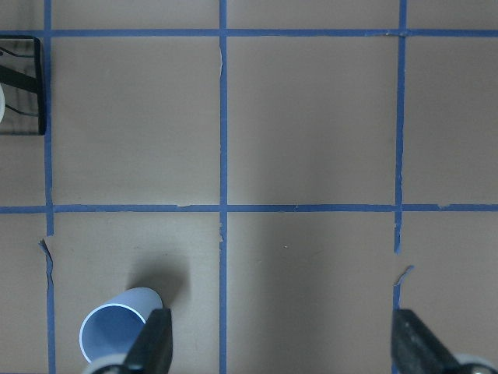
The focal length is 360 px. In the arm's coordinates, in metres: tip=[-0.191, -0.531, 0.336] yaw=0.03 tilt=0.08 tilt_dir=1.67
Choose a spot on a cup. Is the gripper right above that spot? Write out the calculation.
Cup: at (110, 330)
Where the gripper would land: (262, 224)
Error right in the image ~ -0.194 m
Error up in the image ~ -0.125 m
Image right, in the arm's axes = (cos(yaw), sin(yaw)) = (cos(0.03), sin(0.03)) = (1.000, 0.030)
Image up, in the arm's axes = (-sin(yaw), cos(yaw)) = (-0.030, 1.000)
Move = error right * image right + error up * image up = -0.194 * (1.000, 0.030) + (-0.125) * (-0.030, 1.000) = (-0.190, -0.131) m
New position = tip + move = (-0.191, -0.531) + (-0.190, -0.131) = (-0.381, -0.662) m
Length of the move = sqrt((-0.190)**2 + (-0.131)**2) = 0.231 m
Lined up (within 0.02 m)? 0.231 >= 0.02, so no
